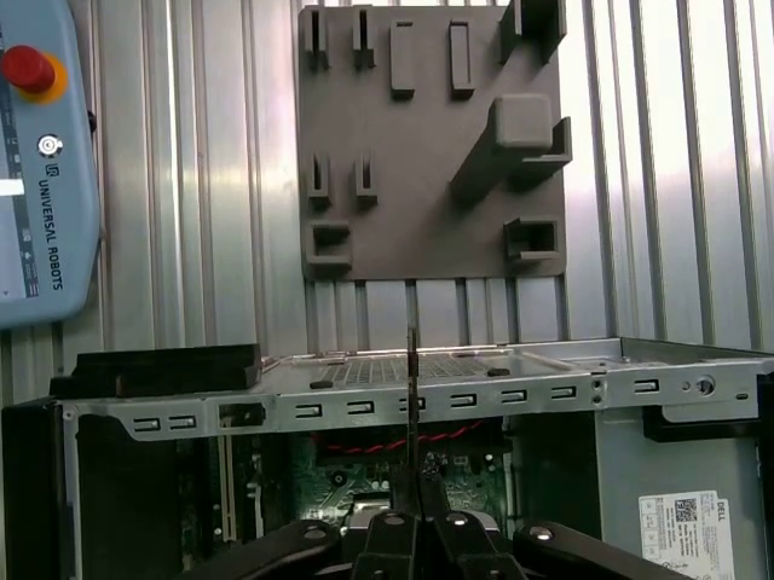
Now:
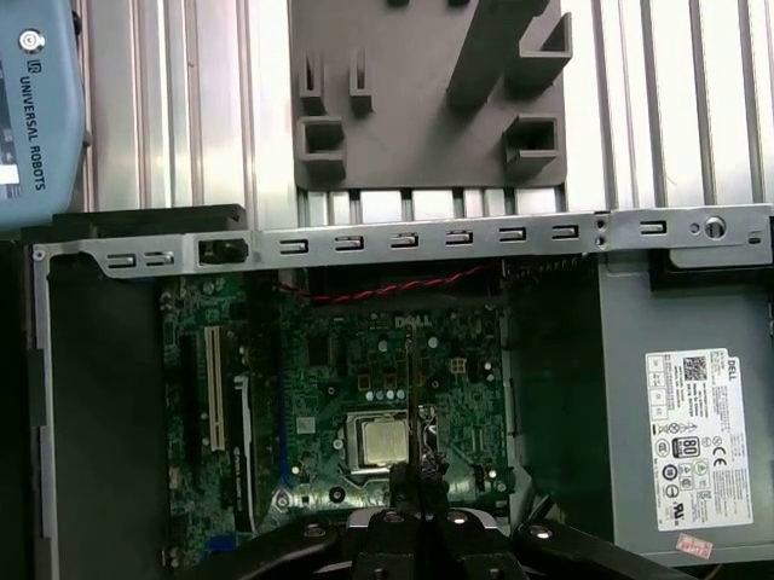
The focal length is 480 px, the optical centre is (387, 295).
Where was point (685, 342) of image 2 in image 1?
[676, 485]
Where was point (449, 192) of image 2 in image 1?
[452, 282]
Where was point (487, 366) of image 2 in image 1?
[489, 457]
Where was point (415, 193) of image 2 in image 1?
[419, 283]
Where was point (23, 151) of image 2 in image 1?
[41, 252]
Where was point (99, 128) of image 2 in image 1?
[113, 221]
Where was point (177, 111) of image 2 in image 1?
[188, 203]
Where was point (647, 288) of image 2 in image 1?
[641, 434]
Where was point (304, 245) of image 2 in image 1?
[318, 410]
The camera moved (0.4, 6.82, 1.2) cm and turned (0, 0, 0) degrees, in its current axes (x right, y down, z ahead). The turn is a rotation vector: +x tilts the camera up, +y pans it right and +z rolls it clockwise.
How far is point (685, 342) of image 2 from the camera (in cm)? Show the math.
In image 1: (676, 485)
Lens distortion: small
Corrected for the turn = (676, 485) rotated by (0, 0, 0) degrees = (676, 485)
Shift in y = 485 − 342 = 143 px
Pixels from centre = 485 − 295 = 190 px
Depth = (focal length × move down − pixels from centre × move ahead) ÷ shift = (480 × 6.82 − 190 × 1.2) ÷ 143 = (3273.6 − 228) ÷ 143 = 3045.6 ÷ 143 = 21.3 cm
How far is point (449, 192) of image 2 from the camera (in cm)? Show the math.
In image 1: (452, 282)
Lens distortion: small
Corrected for the turn = (452, 282) rotated by (0, 0, 0) degrees = (452, 282)
Shift in y = 282 − 192 = 90 px
Pixels from centre = 282 − 295 = -13 px
Depth = (focal length × move down − pixels from centre × move ahead) ÷ shift = (480 × 6.82 − (-13) × 1.2) ÷ 90 = (3273.6 − (-15.6)) ÷ 90 = 3289.2 ÷ 90 = 36.5 cm
